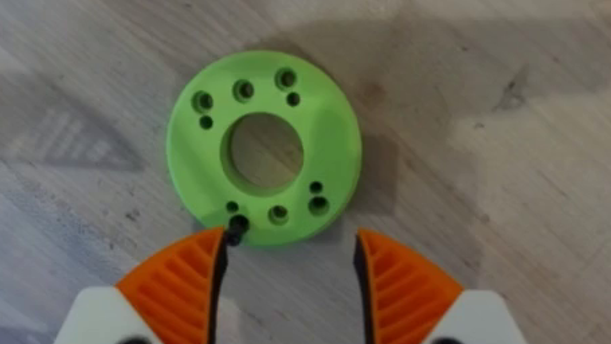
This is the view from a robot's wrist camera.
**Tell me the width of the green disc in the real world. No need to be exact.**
From the image, the width of the green disc is estimated at 9 centimetres.

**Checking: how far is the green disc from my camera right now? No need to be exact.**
Measured from the camera, the green disc is 21 centimetres away.

